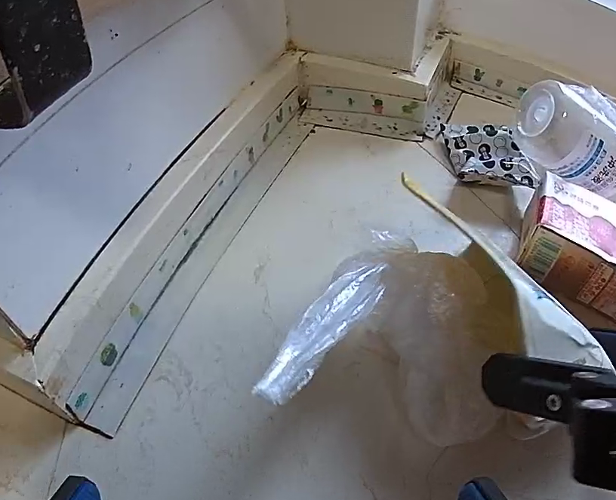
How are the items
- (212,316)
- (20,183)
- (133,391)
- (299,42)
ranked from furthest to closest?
(299,42) > (212,316) > (133,391) > (20,183)

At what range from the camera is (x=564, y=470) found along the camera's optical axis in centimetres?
16.6

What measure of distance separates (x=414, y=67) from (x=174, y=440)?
27.3cm

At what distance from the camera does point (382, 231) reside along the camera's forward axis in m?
0.253

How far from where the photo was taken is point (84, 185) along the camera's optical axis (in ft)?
0.568

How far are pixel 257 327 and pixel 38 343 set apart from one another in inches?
3.89

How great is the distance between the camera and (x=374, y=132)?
315 millimetres

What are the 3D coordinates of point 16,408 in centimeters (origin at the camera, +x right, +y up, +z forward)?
(-14.1, -7.0, 18.3)

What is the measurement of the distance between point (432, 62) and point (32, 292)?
0.960ft

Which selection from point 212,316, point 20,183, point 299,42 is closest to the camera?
point 20,183

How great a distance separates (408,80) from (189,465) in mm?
262

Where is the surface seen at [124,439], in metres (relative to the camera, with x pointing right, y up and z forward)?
(-0.079, -0.079, 0.176)

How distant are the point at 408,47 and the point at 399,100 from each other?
0.127ft

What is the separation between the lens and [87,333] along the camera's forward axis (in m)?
0.176

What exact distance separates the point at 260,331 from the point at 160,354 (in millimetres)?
48

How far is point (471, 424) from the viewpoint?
17.2cm

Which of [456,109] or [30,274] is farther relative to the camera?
[456,109]

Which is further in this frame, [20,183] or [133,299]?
[133,299]

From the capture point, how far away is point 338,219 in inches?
10.21

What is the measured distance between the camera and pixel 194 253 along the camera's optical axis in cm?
24.1

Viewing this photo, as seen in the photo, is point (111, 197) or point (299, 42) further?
point (299, 42)

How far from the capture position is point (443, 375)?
0.578ft

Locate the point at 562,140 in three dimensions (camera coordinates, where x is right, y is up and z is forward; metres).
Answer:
(0.145, 0.070, 0.236)
